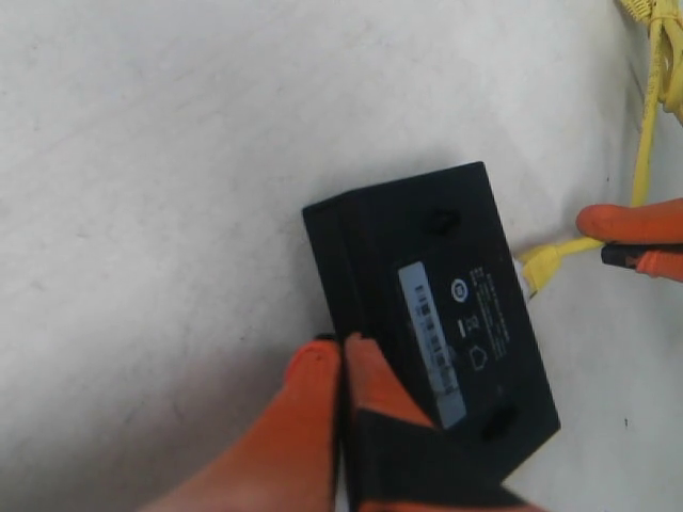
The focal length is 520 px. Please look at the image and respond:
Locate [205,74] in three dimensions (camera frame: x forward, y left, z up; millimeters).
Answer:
(129, 33, 39)

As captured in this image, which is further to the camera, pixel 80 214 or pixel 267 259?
pixel 267 259

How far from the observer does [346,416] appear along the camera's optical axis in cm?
10.3

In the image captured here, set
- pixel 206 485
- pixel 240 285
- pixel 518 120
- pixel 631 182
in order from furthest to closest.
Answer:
pixel 631 182
pixel 518 120
pixel 240 285
pixel 206 485

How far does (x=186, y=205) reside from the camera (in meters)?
0.121

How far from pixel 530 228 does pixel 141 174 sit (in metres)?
0.148

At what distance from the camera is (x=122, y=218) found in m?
0.112

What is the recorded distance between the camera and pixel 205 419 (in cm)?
11.5

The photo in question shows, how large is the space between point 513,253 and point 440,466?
5.41 inches

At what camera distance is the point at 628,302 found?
243 mm

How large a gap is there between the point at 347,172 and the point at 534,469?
0.394 ft

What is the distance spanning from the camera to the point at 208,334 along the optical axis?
0.119m

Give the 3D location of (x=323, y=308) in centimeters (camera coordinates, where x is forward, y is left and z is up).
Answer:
(13.9, 0.4, -2.0)

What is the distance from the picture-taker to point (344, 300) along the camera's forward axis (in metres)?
0.133

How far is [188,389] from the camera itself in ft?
0.373

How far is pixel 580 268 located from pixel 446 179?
111mm

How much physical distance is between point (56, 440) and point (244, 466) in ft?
0.169

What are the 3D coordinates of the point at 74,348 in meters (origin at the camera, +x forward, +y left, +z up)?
(0.102, 0.051, -0.022)

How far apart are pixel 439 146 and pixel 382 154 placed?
0.027 metres

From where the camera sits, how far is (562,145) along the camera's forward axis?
23.1 cm

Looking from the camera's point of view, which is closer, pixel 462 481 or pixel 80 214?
pixel 462 481

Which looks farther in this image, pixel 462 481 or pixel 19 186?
pixel 19 186

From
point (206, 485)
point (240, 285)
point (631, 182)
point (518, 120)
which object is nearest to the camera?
point (206, 485)
